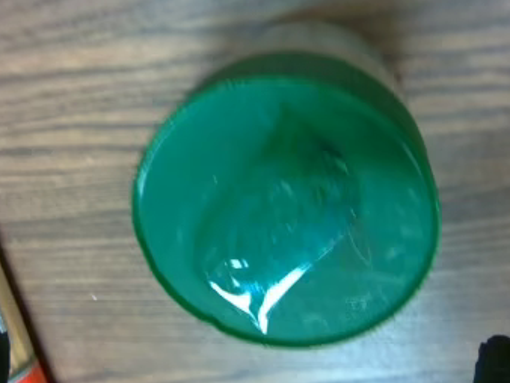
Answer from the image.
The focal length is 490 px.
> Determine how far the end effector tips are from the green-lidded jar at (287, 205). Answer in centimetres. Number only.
3.1
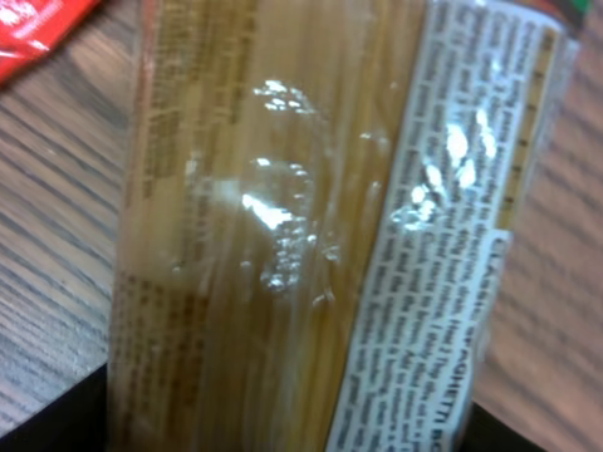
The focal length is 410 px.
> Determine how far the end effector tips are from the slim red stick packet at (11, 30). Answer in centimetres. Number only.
9.0
